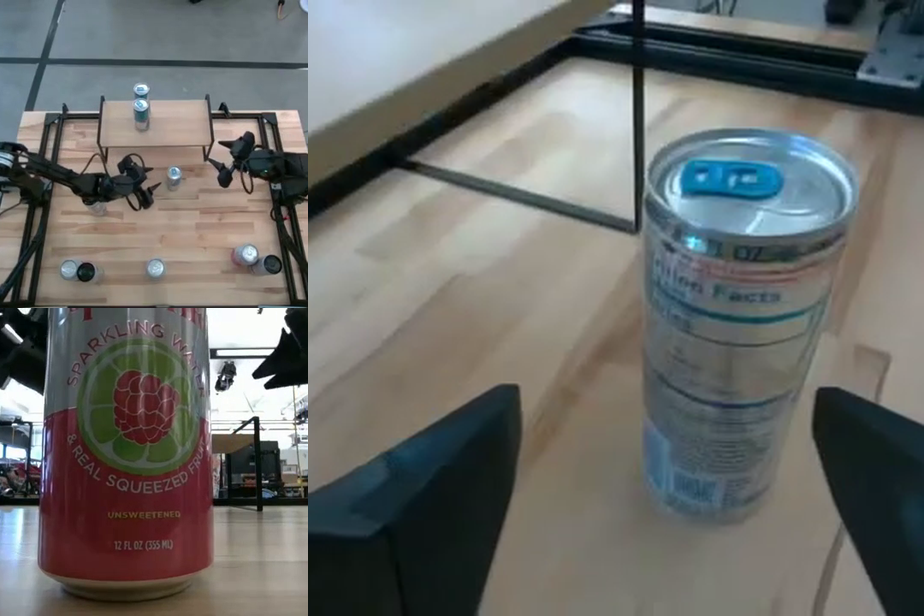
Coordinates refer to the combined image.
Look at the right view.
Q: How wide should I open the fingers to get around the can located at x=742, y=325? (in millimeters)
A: 48
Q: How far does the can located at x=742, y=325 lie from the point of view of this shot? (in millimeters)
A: 142
